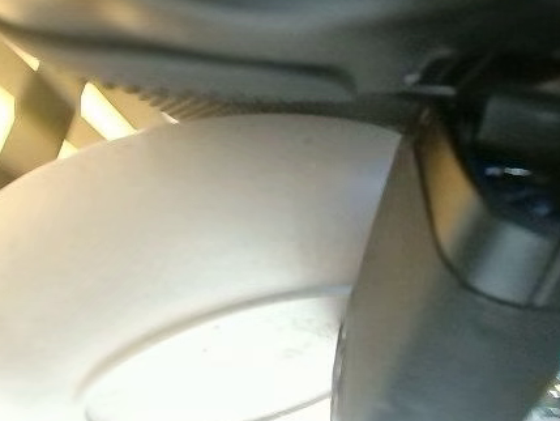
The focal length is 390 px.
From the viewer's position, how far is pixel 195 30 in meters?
0.049

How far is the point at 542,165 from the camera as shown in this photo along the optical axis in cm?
4.6

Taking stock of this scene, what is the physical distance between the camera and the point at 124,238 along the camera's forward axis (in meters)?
0.073

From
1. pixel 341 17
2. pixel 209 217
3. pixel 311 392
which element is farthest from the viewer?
pixel 311 392

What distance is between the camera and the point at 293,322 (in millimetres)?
98

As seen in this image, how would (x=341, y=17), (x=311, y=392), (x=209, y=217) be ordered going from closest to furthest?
(x=341, y=17) → (x=209, y=217) → (x=311, y=392)

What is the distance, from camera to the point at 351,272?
0.074 meters

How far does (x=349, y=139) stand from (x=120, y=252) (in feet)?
0.149

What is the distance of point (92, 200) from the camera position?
0.074 m

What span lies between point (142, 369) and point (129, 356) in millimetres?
30

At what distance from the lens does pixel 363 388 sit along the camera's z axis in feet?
0.236

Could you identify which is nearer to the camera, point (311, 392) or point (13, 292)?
point (13, 292)

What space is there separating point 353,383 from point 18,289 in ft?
0.212

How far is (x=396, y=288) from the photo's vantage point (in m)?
0.058

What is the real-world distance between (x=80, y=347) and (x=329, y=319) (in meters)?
0.054

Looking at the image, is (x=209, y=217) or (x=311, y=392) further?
(x=311, y=392)

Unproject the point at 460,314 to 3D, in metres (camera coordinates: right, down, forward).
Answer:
(0.023, 0.014, 0.049)

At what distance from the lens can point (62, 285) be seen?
0.079 metres

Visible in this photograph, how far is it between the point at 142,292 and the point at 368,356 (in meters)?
0.043

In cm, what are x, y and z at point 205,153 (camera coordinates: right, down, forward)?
(-1.3, -1.0, 7.3)

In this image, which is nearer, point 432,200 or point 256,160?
point 432,200

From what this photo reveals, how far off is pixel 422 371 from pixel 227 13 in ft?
0.179

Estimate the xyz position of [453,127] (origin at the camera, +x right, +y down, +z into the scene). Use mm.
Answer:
(22, -10, 48)
